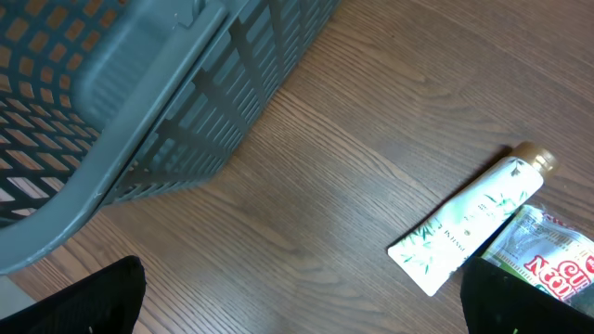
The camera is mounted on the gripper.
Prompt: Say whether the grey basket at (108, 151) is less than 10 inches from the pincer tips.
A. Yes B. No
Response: A

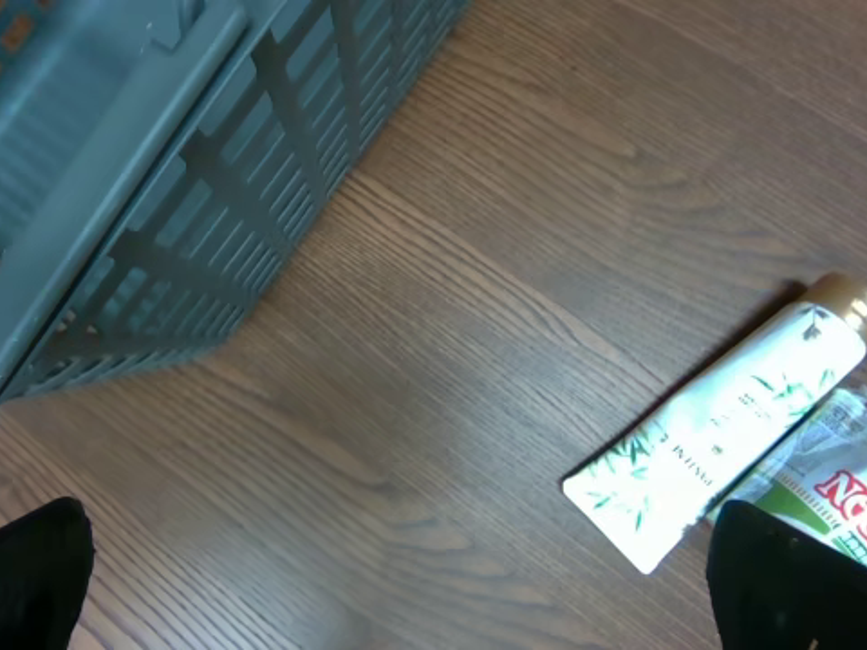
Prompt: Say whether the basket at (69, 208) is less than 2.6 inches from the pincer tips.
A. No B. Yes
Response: A

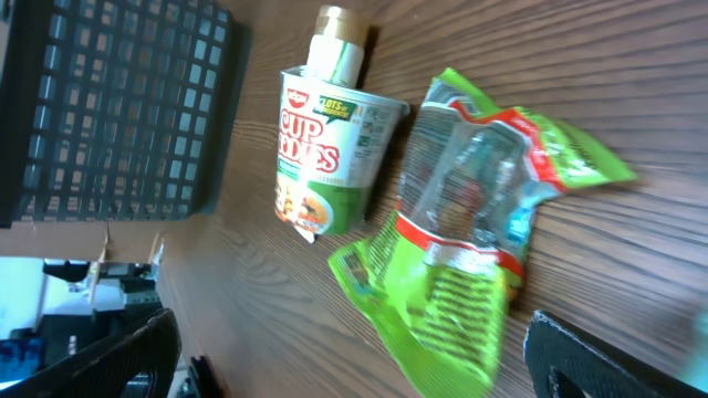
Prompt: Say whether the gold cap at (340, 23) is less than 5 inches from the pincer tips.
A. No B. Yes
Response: A

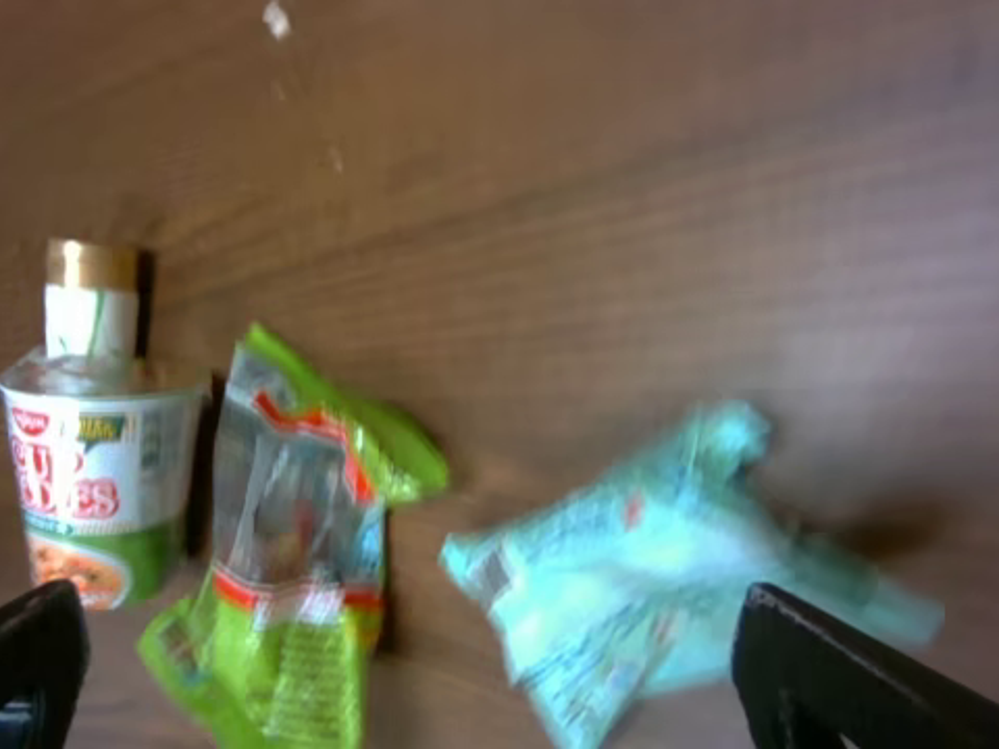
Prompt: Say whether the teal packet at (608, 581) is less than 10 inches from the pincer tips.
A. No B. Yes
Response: B

